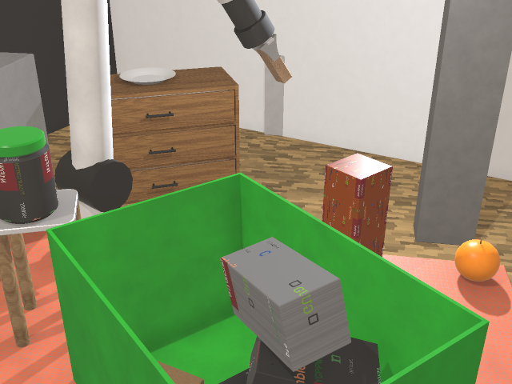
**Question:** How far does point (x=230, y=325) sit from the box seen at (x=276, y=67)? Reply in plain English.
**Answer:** The vector from the box seen at (x=276, y=67) to point (x=230, y=325) has a length of 0.62 m.

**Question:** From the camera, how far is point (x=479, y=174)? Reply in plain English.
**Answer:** By my estimate, point (x=479, y=174) is 2.56 m from the camera.

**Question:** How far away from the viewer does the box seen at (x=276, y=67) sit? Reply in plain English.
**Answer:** In this image, the depth of the box seen at (x=276, y=67) is roughly 1.25 m.

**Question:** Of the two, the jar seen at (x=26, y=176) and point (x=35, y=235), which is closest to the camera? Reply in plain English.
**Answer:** The jar seen at (x=26, y=176) and point (x=35, y=235) differ in depth, and the closer of them is the jar seen at (x=26, y=176).

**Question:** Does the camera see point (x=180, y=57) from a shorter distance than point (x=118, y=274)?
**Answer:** Nope

